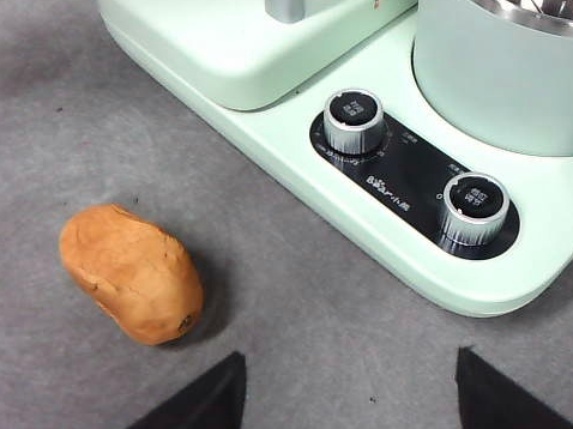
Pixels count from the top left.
After a 180-degree roll of the camera about its lens axis, is the steamer pictured to the left or right of the potato?
Left.

If the wrist camera were aimed at the steamer, which way should it pan to aim at the potato, left or right?
Left.

If this photo were rotated 180 degrees, which would then sit nearer the bottom edge, the steamer or the potato?
The steamer.

Calling sorted(objects, key=lambda o: o.y) on pixel coordinates with y pointing down, which is first, the steamer or the potato?
The steamer.

